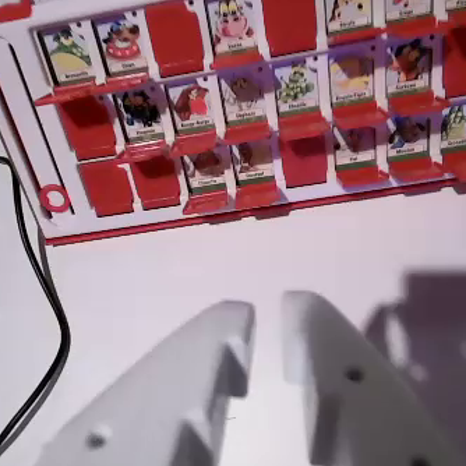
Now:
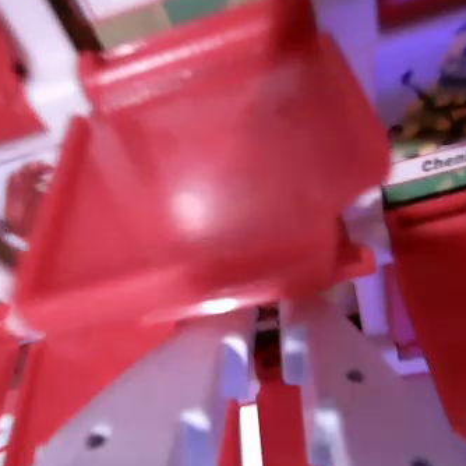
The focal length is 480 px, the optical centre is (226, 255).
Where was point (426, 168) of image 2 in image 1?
[289, 106]
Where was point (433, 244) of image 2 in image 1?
[288, 121]
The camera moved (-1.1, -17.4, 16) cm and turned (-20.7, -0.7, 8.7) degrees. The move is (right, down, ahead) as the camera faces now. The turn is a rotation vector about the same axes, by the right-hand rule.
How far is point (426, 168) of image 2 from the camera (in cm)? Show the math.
Same point in image 1: (289, 106)
Lens distortion: small
Without the rotation = (289, 106) rotated by (20.7, 0.7, -8.7) degrees = (266, -130)
Parallax in y = -130 - 168 = -298 px
Pixels from centre = -130 - 255 = -385 px
Depth = (focal length × move down - pixels from centre × move ahead) / parallax = (480 × (-17.4) - (-385) × 16) / (-298) = (-8352 - (-6160)) / (-298) = -2192 / (-298) = 7.4 cm
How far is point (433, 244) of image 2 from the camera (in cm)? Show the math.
Same point in image 1: (288, 121)
Lens distortion: small
Without the rotation = (288, 121) rotated by (20.7, 0.7, -8.7) degrees = (267, -108)
Parallax in y = -108 - 244 = -352 px
Pixels from centre = -108 - 255 = -363 px
Depth = (focal length × move down - pixels from centre × move ahead) / parallax = (480 × (-17.4) - (-363) × 16) / (-352) = (-8352 - (-5808)) / (-352) = -2544 / (-352) = 7.2 cm
